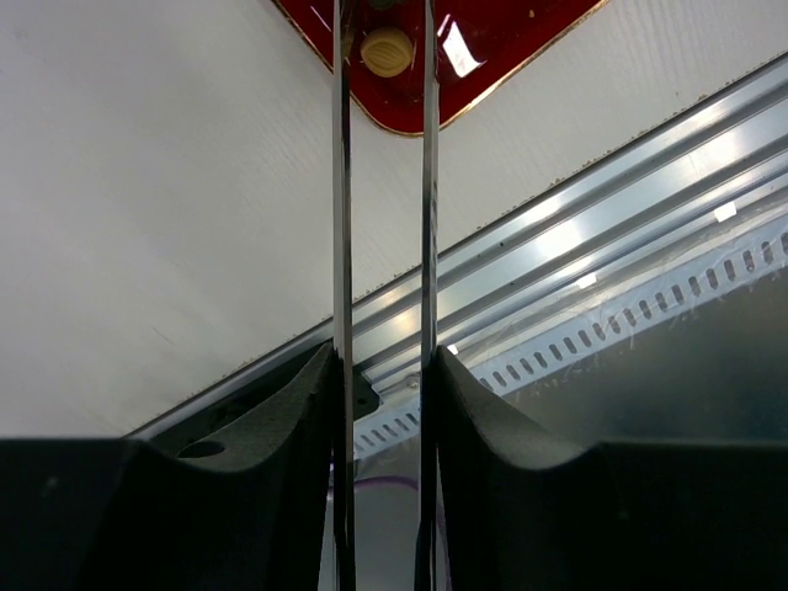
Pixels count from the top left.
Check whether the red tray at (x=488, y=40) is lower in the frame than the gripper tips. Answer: No.
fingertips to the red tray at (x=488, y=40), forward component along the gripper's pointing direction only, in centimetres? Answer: 16.3 centimetres in the pointing direction.
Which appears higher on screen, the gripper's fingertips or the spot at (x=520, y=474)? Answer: In the camera image, the gripper's fingertips appear higher than the spot at (x=520, y=474).
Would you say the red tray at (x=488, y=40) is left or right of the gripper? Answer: I'd say right.
